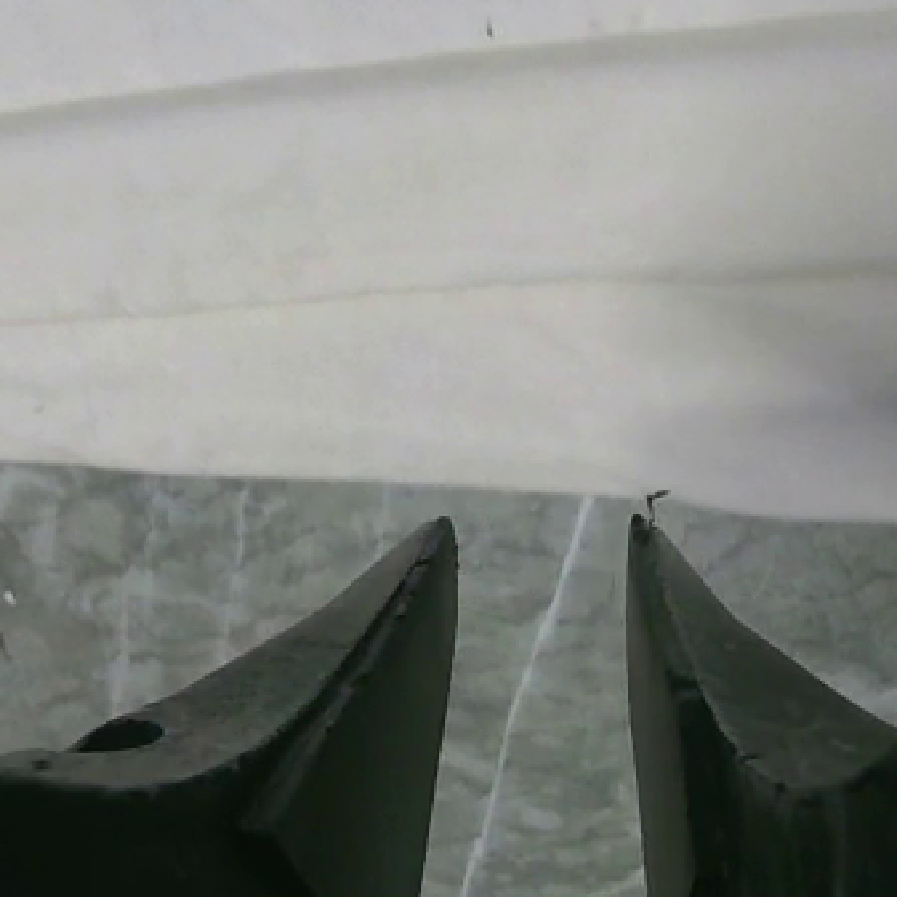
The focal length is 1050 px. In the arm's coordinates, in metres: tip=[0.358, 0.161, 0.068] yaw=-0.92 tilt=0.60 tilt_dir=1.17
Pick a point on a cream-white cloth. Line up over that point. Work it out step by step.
Cream-white cloth: pixel (815, 153)
Going straight down, the gripper lands at: (645, 418)
Error right in the picture: about 0.028 m
Error up in the picture: about 0.050 m
Picture right, in the arm's axes = (cos(yaw), sin(yaw)) = (cos(-0.92), sin(-0.92)) = (0.606, -0.796)
Picture up, in the arm's axes = (-sin(yaw), cos(yaw)) = (0.796, 0.606)
Move = error right * picture right + error up * picture up = 0.028 * (0.606, -0.796) + 0.050 * (0.796, 0.606) = (0.057, 0.008) m
New position = tip + move = (0.358, 0.161) + (0.057, 0.008) = (0.415, 0.169) m
Distance to move = sqrt(0.057^2 + 0.008^2) = 0.058 m
Lined up before the move (within 0.02 m)? 0.058 >= 0.02, so no
